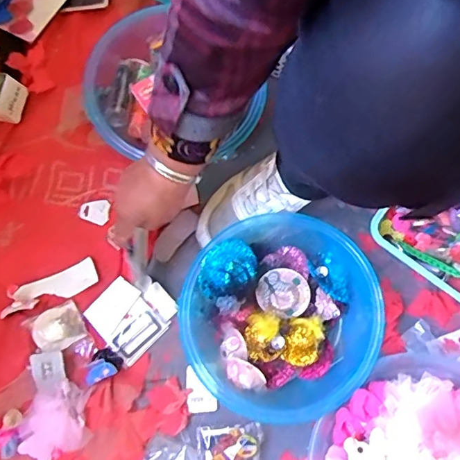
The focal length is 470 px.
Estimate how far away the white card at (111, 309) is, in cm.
57.5
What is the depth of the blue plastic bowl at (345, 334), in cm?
54.7
